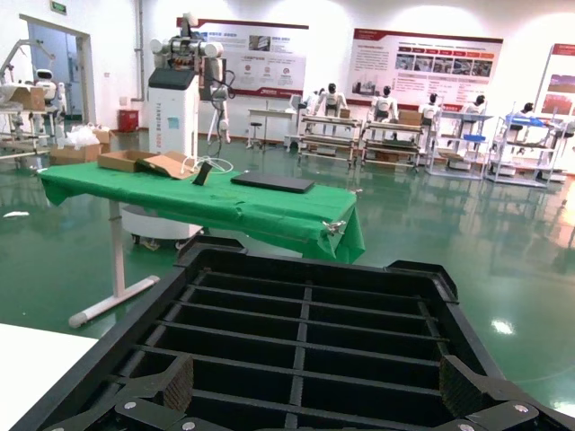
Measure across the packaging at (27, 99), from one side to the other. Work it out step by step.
Actual size ≈ 27.0 cm
Opposite edges: (27, 87), (27, 109)
Size in pixels = 109 - 87 = 22 px
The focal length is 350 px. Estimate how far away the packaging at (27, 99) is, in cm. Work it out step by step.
Distance from the camera = focal length · actual size / size in pixels = 350 · 27.0 / 22 = 429.5 cm
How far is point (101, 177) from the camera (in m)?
1.39
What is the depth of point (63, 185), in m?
1.36
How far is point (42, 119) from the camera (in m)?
5.15
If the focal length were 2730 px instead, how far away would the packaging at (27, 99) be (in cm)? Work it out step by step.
Distance from the camera = focal length · actual size / size in pixels = 2730 · 27.0 / 22 = 3350.5 cm
